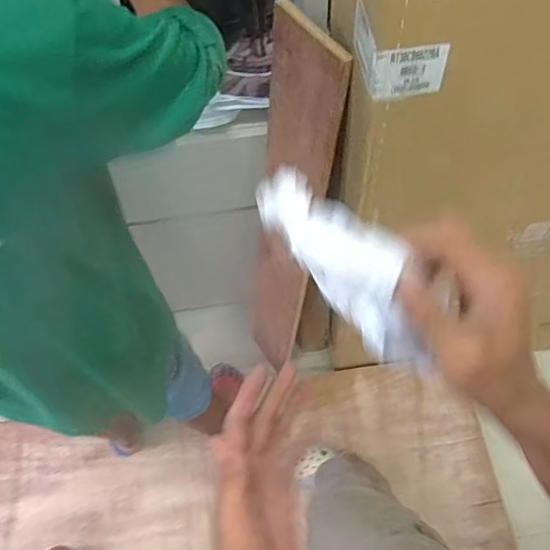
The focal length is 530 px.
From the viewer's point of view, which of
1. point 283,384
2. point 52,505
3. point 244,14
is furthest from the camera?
point 52,505

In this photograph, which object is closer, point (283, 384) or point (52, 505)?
point (283, 384)

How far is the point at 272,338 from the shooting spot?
163.3 centimetres

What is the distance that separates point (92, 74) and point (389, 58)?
333mm

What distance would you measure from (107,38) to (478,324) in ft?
1.200

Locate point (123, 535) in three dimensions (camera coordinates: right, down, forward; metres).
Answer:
(-0.407, 0.699, 1.435)

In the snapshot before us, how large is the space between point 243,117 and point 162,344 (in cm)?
50.2

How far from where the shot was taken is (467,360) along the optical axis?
329 mm

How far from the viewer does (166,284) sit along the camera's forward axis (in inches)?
67.92

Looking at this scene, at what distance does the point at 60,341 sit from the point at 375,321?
0.405 m

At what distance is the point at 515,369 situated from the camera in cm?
33.6

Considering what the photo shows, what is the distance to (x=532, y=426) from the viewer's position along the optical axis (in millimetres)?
357

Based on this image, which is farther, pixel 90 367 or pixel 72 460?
pixel 72 460

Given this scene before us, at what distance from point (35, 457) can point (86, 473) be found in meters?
0.162

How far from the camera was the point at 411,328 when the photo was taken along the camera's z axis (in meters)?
0.340

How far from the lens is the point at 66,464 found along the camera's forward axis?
4.932ft

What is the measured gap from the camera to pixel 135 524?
1.444 meters

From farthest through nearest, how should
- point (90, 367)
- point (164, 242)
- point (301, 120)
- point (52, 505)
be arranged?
point (164, 242) → point (52, 505) → point (301, 120) → point (90, 367)

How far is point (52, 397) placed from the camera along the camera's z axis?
695 mm

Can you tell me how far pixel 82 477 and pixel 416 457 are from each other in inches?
36.94

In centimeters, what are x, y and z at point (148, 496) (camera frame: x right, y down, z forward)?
(-35.0, 61.3, 147.3)

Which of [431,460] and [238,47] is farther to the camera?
[431,460]

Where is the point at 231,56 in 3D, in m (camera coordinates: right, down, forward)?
(-0.088, -0.440, 1.068)
